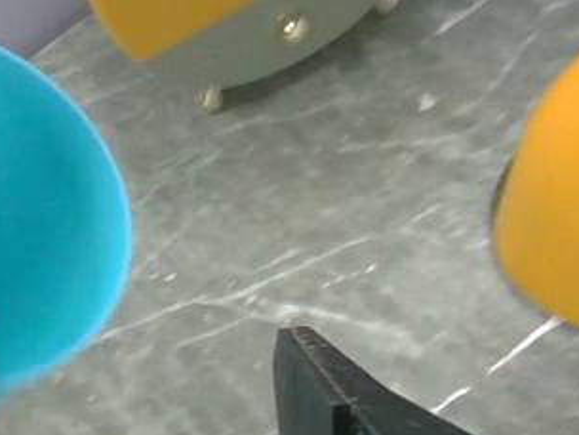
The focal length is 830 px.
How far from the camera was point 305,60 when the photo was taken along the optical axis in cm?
66.9

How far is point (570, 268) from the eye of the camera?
300 millimetres

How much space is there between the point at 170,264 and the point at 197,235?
0.095 ft

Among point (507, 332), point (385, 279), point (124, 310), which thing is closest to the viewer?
point (507, 332)

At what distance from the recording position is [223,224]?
608mm

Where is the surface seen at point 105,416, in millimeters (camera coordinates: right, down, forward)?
(-126, 136, 551)

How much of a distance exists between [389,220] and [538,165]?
28.3cm

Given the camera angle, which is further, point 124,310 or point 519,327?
point 124,310

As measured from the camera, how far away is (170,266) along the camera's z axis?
600mm

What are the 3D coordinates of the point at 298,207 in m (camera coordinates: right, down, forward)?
(0.004, -0.007, 0.598)

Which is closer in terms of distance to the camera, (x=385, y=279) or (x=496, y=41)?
(x=385, y=279)

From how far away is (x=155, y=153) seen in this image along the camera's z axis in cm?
66.3

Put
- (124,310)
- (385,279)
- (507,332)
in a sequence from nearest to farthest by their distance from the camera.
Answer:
1. (507,332)
2. (385,279)
3. (124,310)

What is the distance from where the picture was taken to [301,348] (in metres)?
0.12

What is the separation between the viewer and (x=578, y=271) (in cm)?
29.8

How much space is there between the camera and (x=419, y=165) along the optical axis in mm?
588

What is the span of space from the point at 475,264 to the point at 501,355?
0.06m

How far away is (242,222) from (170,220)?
0.06 meters

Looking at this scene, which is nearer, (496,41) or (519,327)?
(519,327)

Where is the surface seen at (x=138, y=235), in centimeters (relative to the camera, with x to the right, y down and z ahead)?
(-12.0, 1.4, 63.9)

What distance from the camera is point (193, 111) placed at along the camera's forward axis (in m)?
0.67

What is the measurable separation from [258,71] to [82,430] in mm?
292

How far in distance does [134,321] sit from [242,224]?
105 mm
